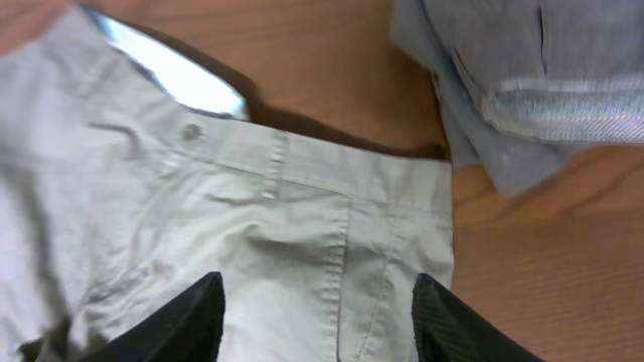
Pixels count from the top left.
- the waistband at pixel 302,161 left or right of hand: left
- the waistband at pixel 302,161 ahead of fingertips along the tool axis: 18.7 cm
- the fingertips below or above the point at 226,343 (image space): above
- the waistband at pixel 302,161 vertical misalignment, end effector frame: down: 3.0 cm
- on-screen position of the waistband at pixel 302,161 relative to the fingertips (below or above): above
